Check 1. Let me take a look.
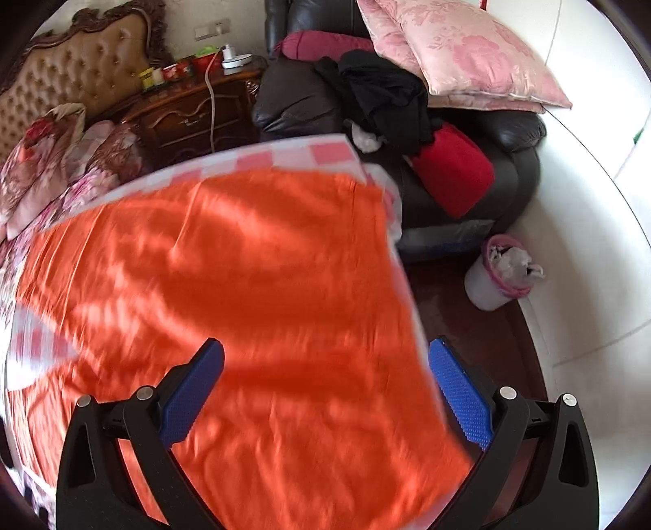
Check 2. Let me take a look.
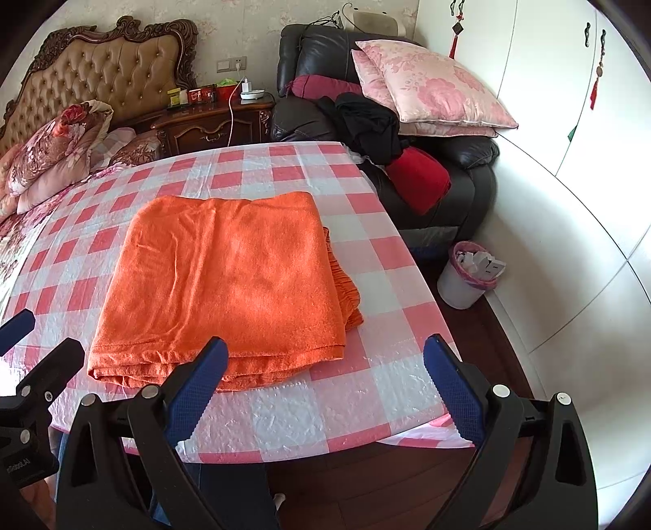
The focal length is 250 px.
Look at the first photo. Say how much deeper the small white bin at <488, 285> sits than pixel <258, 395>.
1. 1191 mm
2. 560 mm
2. 560 mm
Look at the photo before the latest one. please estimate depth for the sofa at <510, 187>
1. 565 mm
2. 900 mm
1. 565 mm
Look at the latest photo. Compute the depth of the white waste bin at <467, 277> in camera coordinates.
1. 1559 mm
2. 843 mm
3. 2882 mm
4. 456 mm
2. 843 mm
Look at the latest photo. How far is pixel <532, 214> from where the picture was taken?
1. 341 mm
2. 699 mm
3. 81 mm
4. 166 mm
2. 699 mm
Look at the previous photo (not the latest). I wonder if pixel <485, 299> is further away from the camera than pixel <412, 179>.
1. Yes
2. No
1. Yes
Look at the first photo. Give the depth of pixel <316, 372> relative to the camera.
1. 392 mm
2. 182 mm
2. 182 mm
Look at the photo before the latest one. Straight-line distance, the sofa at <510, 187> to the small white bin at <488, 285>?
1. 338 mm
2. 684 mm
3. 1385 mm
1. 338 mm
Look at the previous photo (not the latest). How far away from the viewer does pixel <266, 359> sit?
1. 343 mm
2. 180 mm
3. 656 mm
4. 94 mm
2. 180 mm
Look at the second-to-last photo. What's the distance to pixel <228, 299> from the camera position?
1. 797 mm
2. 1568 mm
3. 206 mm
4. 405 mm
3. 206 mm
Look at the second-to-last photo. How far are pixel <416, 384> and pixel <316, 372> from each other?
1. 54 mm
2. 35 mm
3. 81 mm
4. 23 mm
3. 81 mm
